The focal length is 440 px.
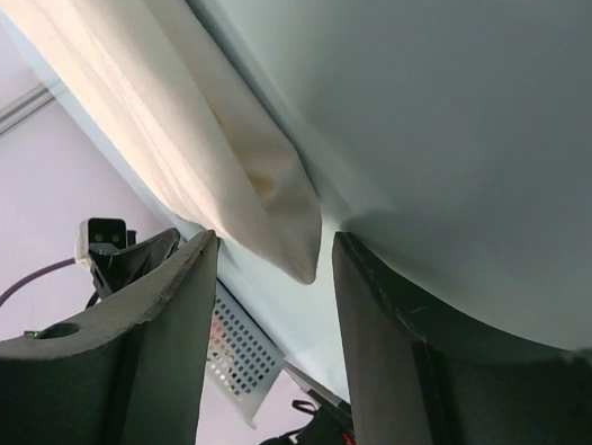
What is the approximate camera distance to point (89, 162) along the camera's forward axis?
756 millimetres

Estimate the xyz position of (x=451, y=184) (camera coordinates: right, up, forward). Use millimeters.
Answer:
(36, 8, 102)

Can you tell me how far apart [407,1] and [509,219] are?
0.161 ft

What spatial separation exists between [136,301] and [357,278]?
0.185 feet

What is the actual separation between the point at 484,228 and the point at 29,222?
0.865 metres

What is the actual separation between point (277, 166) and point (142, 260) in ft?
1.010

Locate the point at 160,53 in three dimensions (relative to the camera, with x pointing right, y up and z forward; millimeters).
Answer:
(-41, 51, 134)

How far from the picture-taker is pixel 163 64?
0.135 m

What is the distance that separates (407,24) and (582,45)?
0.031 metres

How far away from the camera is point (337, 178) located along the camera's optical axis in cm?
13.6

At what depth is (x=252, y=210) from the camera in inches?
5.53

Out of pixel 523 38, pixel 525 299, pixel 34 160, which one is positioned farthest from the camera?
pixel 34 160

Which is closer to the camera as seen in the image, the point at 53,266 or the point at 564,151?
the point at 564,151

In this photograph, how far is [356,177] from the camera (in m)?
0.129

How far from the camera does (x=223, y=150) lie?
0.454 feet

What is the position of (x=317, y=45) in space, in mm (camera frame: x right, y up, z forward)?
(6, 43, 109)

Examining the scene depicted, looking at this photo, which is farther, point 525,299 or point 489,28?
point 525,299

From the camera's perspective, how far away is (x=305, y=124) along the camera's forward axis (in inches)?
5.21

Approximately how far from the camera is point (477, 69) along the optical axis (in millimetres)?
81

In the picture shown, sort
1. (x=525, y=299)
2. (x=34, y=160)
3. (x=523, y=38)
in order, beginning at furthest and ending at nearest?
(x=34, y=160) → (x=525, y=299) → (x=523, y=38)

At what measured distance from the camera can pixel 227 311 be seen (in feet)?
1.322

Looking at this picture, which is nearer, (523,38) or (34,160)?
(523,38)
